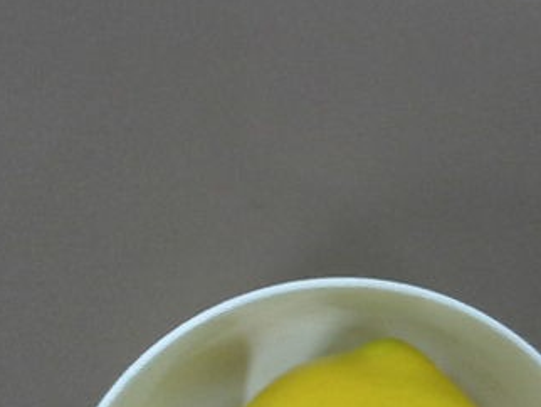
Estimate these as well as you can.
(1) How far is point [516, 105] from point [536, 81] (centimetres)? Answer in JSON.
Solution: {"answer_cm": 0.9}
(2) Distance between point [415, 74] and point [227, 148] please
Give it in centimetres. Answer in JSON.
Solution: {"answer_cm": 5.6}
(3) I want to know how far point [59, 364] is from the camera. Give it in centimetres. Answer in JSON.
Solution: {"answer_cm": 23.0}
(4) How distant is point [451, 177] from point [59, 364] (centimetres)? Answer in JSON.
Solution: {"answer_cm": 11.9}
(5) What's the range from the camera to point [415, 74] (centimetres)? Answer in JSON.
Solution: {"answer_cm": 22.7}
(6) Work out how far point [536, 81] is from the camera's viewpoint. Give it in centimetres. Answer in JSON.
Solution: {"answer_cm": 22.3}
